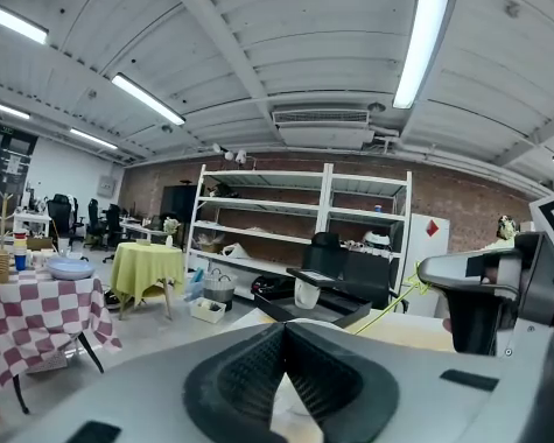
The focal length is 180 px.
The scene depth at point (359, 84) is 1.66 m.
The scene depth at point (441, 231) is 1.57 m.
The scene depth at point (433, 152) is 1.85 m.
The scene depth at point (194, 223) is 2.51 m.
The scene depth at point (254, 255) is 2.75 m.
The scene depth at point (296, 189) is 2.77 m.
The distance between the lens and point (437, 175) is 2.14 m.
